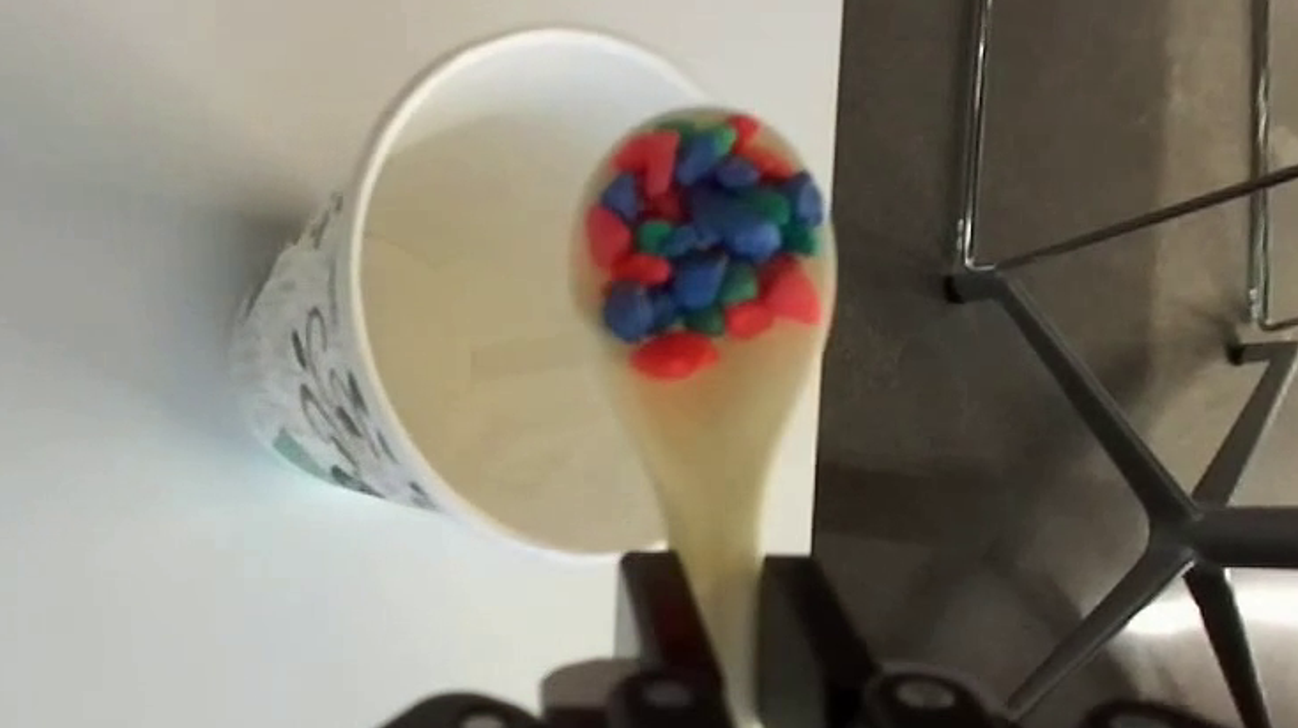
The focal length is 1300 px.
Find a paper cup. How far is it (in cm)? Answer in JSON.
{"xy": [419, 380], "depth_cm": 31.9}
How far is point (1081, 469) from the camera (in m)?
1.454
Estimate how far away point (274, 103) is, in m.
0.310
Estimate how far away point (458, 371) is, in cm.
32.0
